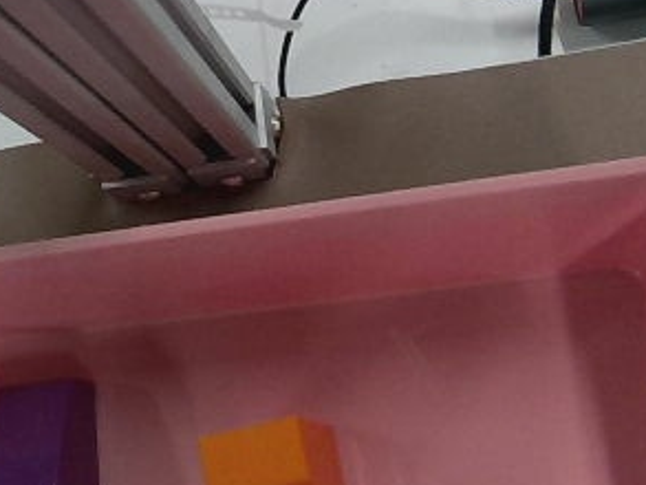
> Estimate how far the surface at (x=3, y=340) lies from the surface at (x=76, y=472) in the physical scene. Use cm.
~6.7 cm.
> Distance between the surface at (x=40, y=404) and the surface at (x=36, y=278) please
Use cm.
~6.3 cm.
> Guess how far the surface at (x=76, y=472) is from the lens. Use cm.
~35.7 cm.
